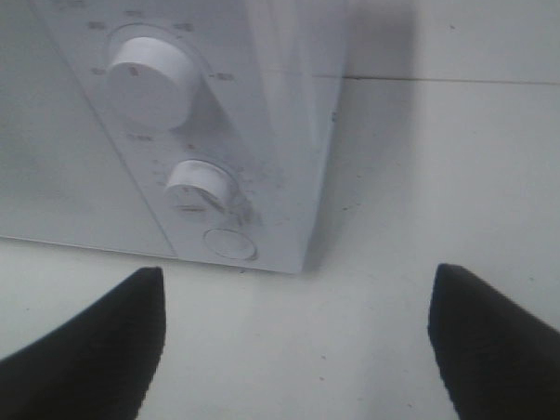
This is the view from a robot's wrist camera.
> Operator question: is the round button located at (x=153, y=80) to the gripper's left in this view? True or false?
True.
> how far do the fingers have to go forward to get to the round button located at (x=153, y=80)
Roughly 9.1 cm.
